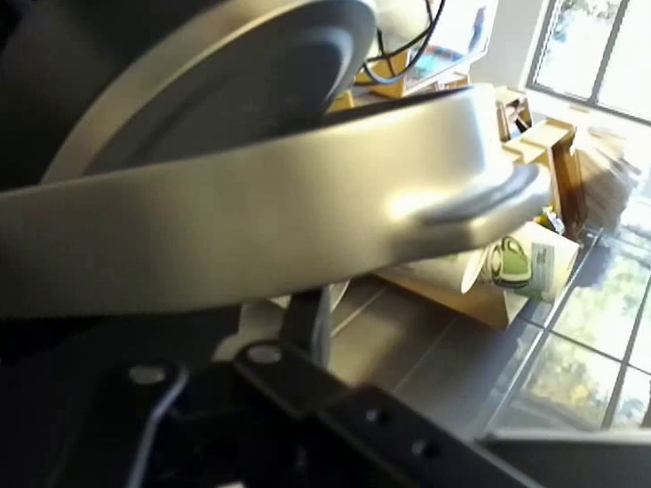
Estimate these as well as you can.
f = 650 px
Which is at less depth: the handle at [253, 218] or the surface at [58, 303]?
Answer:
The handle at [253, 218].
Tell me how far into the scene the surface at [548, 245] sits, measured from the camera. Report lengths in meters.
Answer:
0.575 m.
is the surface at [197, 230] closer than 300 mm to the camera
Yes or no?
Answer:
Yes.
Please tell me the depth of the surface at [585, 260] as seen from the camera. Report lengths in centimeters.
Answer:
104.6 cm.
